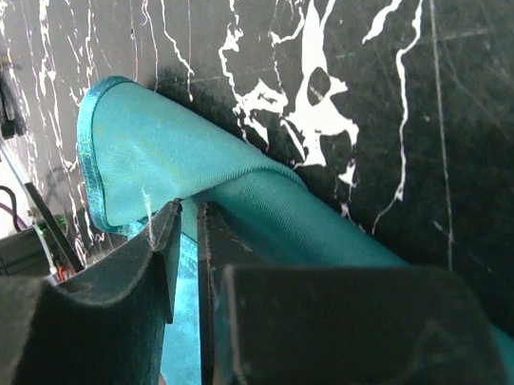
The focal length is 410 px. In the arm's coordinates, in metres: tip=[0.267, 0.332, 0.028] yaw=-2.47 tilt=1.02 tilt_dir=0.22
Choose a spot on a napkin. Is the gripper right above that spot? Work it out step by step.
Napkin: at (164, 148)
Going straight down, the gripper lands at: (186, 209)
Error right in the picture: about -0.006 m
Error up in the picture: about 0.024 m
Picture right, in the arm's axes = (cos(yaw), sin(yaw)) = (cos(-2.47), sin(-2.47)) = (-0.783, -0.622)
Picture up, in the arm's axes = (-sin(yaw), cos(yaw)) = (0.622, -0.783)
Move = error right * picture right + error up * picture up = -0.006 * (-0.783, -0.622) + 0.024 * (0.622, -0.783) = (0.020, -0.015) m
Target = tip + move = (0.267, 0.332) + (0.020, -0.015) = (0.287, 0.317) m
Length of the move = sqrt(0.020^2 + (-0.015)^2) = 0.025 m
Lined up (within 0.02 m)? 0.025 >= 0.02, so no
